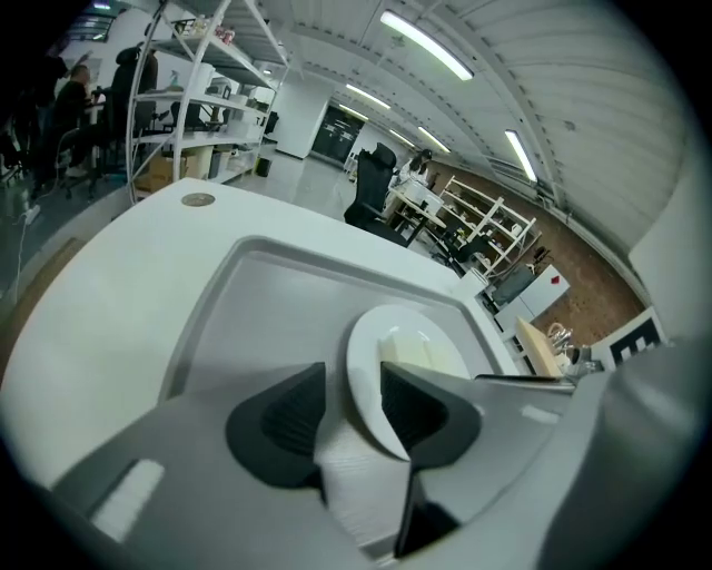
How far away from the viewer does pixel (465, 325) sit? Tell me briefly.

Approximately 23.6cm.

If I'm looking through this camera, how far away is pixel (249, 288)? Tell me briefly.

Around 11.7cm.

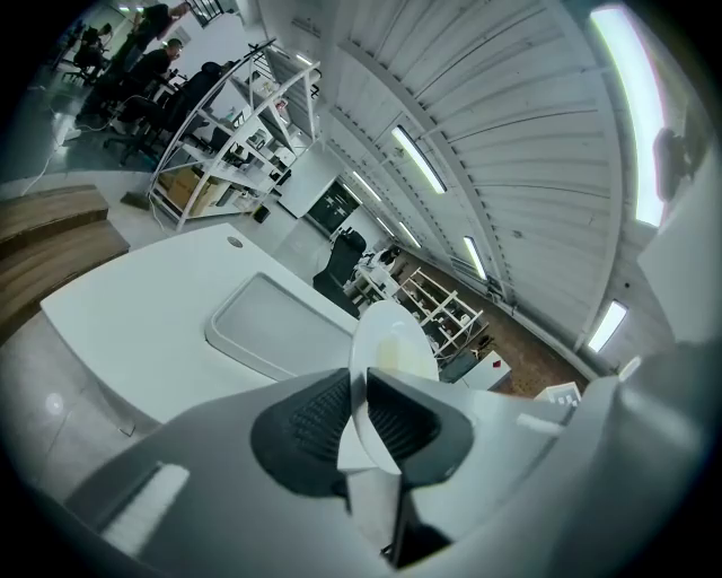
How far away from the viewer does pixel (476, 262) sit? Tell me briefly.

Approximately 271.8cm.

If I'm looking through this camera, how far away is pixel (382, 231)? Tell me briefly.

Around 424.2cm.

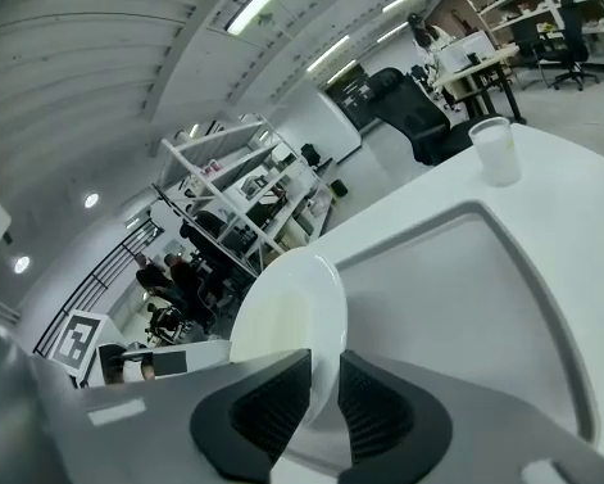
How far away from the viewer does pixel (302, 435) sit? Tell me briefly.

Approximately 12.6cm.

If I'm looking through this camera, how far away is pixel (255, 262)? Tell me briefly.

Around 203.2cm.

